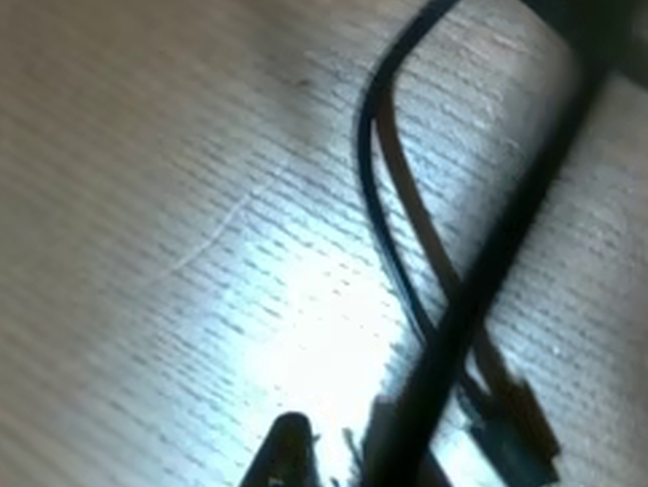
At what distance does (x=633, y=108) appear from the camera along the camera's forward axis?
17.1cm

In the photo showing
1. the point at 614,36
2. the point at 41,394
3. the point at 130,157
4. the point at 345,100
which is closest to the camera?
the point at 614,36

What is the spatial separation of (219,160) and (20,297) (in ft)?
0.24

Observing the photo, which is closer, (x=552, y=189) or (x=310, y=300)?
(x=552, y=189)

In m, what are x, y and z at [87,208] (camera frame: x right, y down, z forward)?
(-0.059, -0.009, 0.219)

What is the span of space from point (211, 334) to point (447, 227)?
0.07 metres

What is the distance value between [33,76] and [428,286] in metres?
0.11

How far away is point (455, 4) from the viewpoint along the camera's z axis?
0.17 m

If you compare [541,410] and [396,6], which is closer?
[396,6]

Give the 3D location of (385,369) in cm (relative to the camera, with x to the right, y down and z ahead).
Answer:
(1.5, 2.9, 20.8)

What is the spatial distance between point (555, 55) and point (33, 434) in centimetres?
17.7

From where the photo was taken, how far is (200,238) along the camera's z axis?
0.696 feet

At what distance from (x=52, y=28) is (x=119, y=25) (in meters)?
0.02

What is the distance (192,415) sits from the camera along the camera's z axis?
0.23 m

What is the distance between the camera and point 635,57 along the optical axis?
0.17 metres

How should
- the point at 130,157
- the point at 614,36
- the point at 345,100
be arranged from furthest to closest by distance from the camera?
1. the point at 130,157
2. the point at 345,100
3. the point at 614,36

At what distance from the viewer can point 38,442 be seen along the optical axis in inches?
9.92

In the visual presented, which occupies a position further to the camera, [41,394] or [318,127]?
[41,394]

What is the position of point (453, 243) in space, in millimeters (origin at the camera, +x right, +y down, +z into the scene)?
(28, 0, 192)

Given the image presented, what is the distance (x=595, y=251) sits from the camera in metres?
0.18

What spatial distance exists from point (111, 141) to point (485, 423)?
111 millimetres

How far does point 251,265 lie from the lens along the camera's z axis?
0.21m

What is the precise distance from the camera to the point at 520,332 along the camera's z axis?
19.4 centimetres
